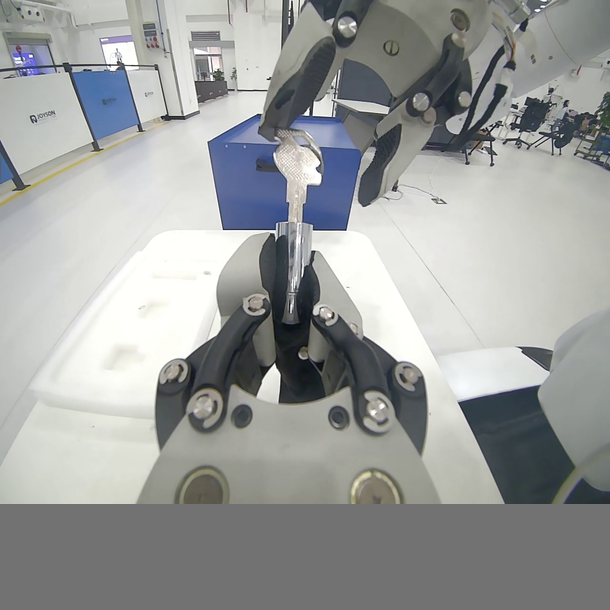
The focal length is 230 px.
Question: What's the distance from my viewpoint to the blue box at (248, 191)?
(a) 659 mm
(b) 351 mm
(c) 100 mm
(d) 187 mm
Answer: a

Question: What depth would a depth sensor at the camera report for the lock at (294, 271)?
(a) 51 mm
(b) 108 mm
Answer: b

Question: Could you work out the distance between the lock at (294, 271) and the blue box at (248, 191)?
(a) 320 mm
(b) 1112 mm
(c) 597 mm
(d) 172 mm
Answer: c

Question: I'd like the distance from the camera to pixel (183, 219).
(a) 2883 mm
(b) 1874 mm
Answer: b

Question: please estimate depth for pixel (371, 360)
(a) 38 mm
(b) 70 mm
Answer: b

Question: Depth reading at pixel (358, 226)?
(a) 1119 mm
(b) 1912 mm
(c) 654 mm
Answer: b

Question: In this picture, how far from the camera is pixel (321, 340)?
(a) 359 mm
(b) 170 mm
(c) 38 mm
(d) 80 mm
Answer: d

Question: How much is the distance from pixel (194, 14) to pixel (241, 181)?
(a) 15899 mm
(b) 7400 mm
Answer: b

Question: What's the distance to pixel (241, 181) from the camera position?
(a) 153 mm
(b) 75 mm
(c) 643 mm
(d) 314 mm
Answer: c

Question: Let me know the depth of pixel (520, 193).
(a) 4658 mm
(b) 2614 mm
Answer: b

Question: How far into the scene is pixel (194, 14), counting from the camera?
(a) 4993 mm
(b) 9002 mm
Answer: a

